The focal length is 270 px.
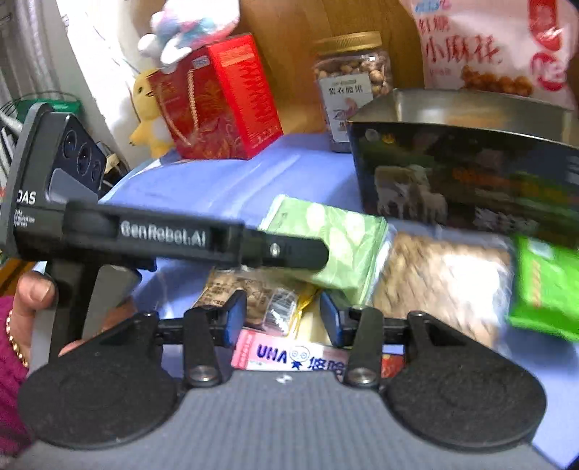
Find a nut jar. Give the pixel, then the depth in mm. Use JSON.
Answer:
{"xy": [353, 83], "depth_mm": 273}

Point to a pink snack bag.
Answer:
(496, 47)

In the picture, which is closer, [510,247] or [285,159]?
[510,247]

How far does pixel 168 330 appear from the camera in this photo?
84 millimetres

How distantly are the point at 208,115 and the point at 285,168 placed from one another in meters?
0.174

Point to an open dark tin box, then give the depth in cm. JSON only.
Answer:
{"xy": [470, 173], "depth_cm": 14.1}

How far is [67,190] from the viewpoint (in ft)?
0.392

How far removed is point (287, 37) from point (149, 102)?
1.010 feet

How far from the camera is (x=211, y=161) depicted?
0.435 metres

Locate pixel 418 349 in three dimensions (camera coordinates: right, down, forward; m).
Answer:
(0.038, 0.033, 0.063)

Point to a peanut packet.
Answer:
(253,293)

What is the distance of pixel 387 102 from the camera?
23.8 centimetres

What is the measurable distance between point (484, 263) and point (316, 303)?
0.364 ft

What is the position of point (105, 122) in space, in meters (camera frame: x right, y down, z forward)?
(-0.519, -0.321, 0.624)

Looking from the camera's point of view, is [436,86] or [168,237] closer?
[168,237]

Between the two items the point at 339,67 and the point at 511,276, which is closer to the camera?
the point at 511,276

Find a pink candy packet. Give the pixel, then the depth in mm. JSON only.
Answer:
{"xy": [289, 355], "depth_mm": 134}

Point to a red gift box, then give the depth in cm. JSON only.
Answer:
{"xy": [216, 101], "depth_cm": 36.7}

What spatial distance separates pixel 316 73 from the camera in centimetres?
29.8

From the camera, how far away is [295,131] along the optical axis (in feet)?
1.507

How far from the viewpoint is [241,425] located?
4.1cm

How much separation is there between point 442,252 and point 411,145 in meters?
0.074

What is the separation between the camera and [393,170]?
0.600 ft
